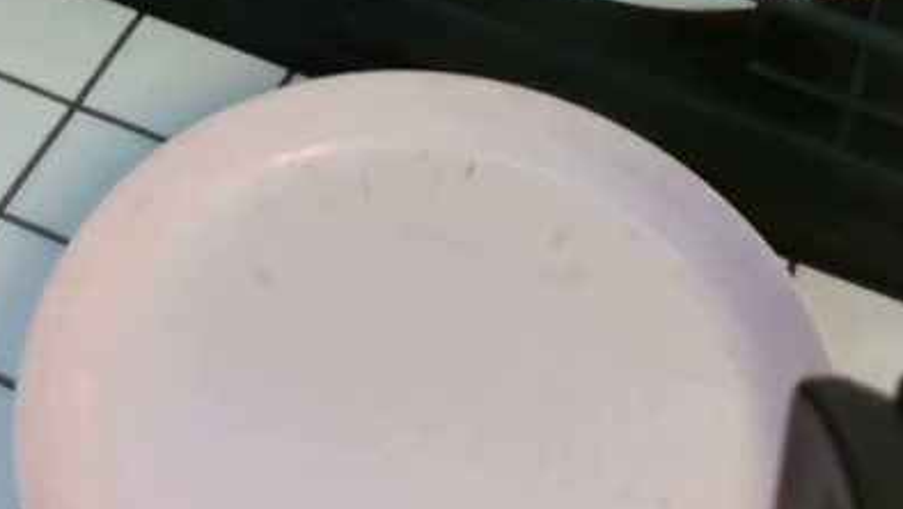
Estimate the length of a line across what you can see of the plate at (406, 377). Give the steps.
True size: about 20.1 cm
Edges: (28, 349), (821, 349)
Size in pixels = 821 - 28 = 793 px
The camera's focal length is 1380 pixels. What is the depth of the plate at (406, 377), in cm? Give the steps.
Distance from the camera = focal length * true size / size in pixels = 1380 * 20.1 / 793 = 35.0 cm
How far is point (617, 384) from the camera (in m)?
0.355
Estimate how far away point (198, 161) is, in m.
0.377
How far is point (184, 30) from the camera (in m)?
0.425
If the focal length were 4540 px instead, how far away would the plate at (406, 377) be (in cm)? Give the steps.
Distance from the camera = focal length * true size / size in pixels = 4540 * 20.1 / 793 = 115.1 cm
